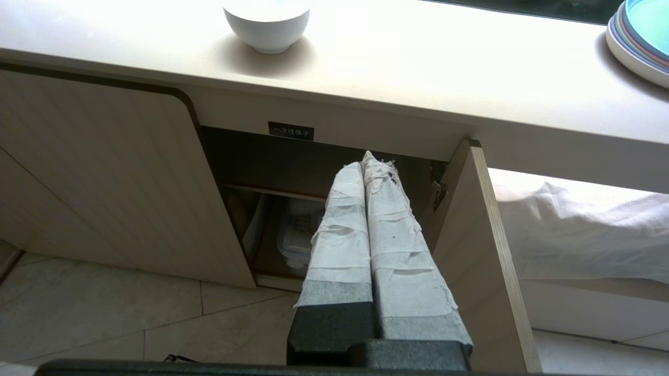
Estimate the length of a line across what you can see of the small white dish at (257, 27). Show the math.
Physical size ≈ 9.1 cm
Edges: (230, 27), (306, 27)
Size in the image = 306 - 230 = 76 px
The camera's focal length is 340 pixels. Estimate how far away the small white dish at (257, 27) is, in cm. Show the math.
Depth = focal length × physical size / size in the image = 340 × 9.1 / 76 = 40.7 cm
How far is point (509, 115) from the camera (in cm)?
41.3
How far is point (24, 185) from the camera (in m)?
0.737
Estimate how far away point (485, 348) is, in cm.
36.2
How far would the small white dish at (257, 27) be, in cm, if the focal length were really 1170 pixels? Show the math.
Depth = focal length × physical size / size in the image = 1170 × 9.1 / 76 = 140.1 cm
